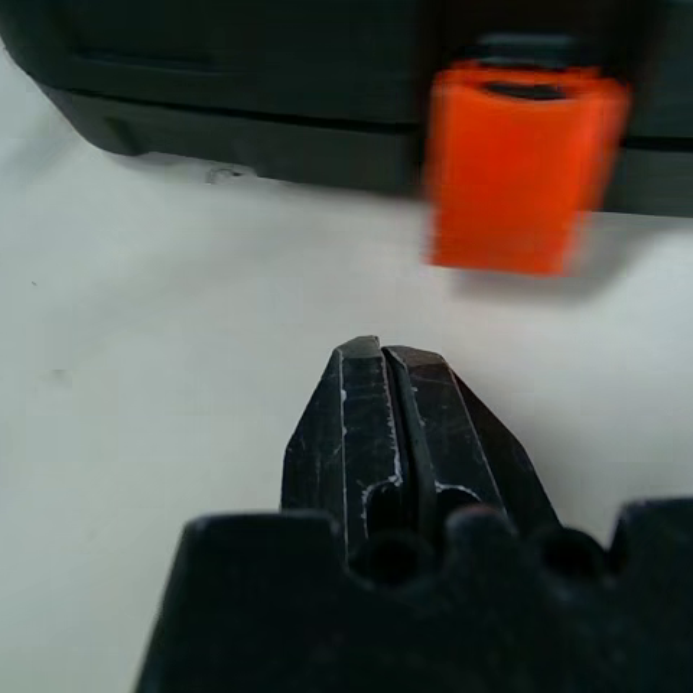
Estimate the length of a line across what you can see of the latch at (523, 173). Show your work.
Real span ~ 3.4 cm
Endpoints: (515, 273), (532, 69)
Span in the image = sqrt((532 - 515)**2 + (273 - 69)**2) = 205 px
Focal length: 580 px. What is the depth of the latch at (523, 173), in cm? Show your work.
Distance = focal length * real span / span in the image = 580 * 3.4 / 205 = 9.6 cm
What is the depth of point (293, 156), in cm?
13.1
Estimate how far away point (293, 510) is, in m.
0.062
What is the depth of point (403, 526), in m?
0.065
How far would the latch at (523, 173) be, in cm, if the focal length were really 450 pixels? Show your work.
Distance = focal length * real span / span in the image = 450 * 3.4 / 205 = 7.5 cm
